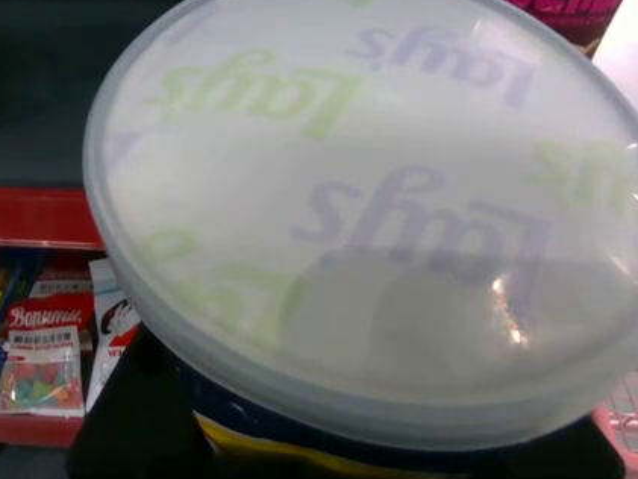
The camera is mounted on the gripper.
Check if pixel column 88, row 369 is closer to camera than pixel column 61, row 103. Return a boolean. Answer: false
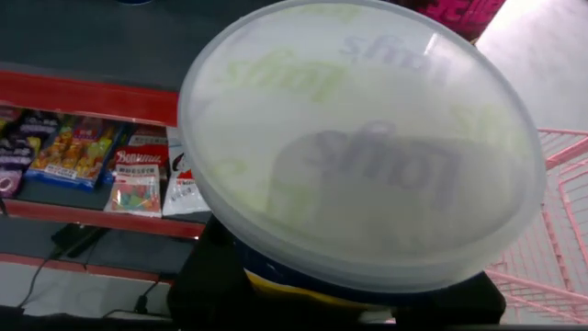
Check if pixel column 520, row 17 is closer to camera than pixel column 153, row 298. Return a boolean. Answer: false
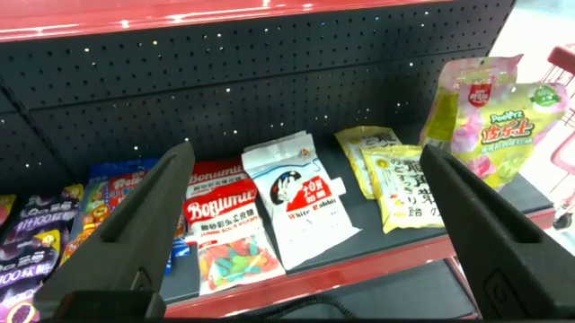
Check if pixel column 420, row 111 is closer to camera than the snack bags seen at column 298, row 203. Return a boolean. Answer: false
